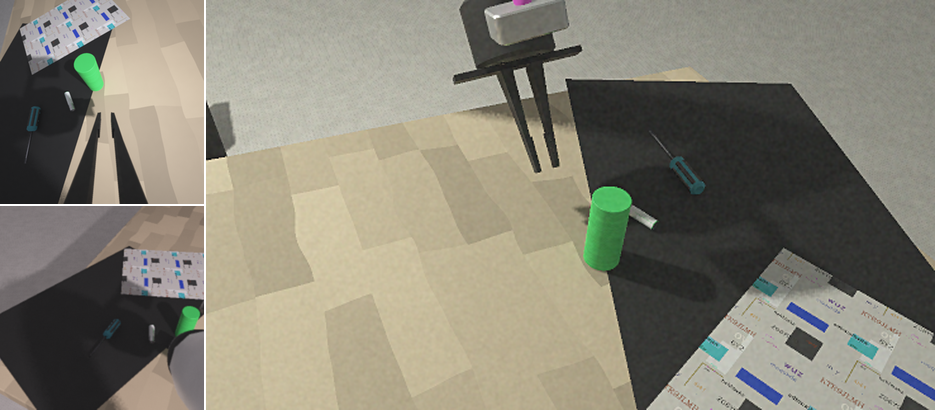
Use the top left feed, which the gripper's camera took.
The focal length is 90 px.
Prompt: What's the camera's distance to the battery located at (69, 101)?
[A] 6 cm
[B] 11 cm
[C] 19 cm
[D] 4 cm
Response: [C] 19 cm

Prompt: What distance is the cylinder located at (89, 71) from the camera at?
[A] 13 cm
[B] 34 cm
[C] 21 cm
[D] 8 cm
Response: [A] 13 cm

Prompt: What distance separates point (166, 58) from the camera?
[A] 88 cm
[B] 19 cm
[C] 32 cm
[D] 53 cm
Response: [B] 19 cm

Prompt: point (12, 51) or point (131, 83) nearer to camera
[A] point (131, 83)
[B] point (12, 51)
Response: [A] point (131, 83)

Prompt: Work out how far point (52, 153) is from the camera's viewpoint.
[A] 9 cm
[B] 18 cm
Response: [B] 18 cm

Prompt: Judging by depth only, is point (152, 95) nearer to the viewer than point (70, 40)?
[A] Yes
[B] No
Response: [A] Yes

Prompt: the depth at point (70, 119)?
[A] 2 cm
[B] 9 cm
[C] 4 cm
[D] 19 cm
Response: [D] 19 cm

